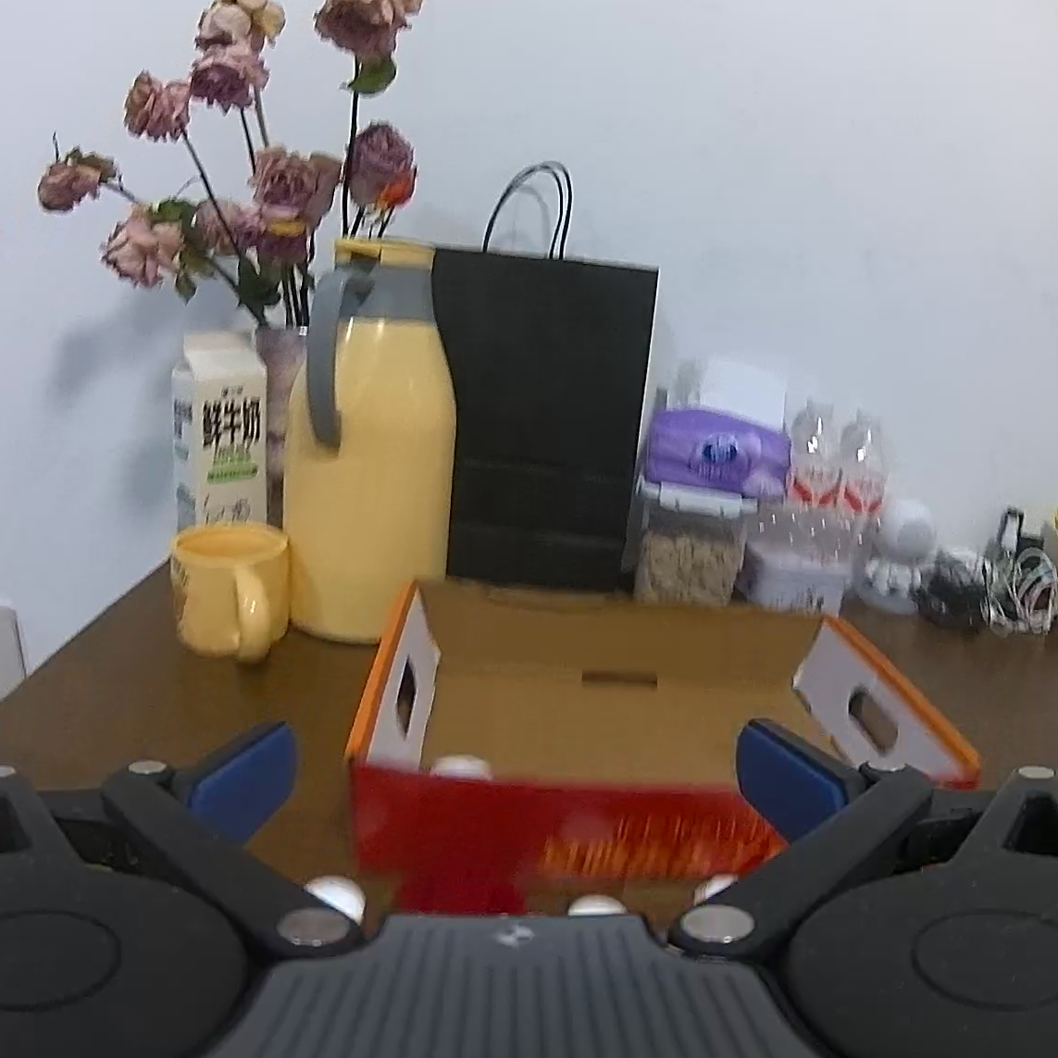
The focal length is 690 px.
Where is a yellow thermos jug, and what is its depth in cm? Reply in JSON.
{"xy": [376, 492], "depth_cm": 51.1}
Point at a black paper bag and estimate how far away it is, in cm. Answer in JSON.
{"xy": [547, 418], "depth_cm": 64.1}
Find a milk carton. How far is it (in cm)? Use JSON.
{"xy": [228, 441], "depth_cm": 57.9}
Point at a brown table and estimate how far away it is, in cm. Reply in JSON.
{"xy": [135, 678], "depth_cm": 44.1}
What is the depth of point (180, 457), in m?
0.59
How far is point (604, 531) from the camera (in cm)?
66.9
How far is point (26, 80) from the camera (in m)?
0.59
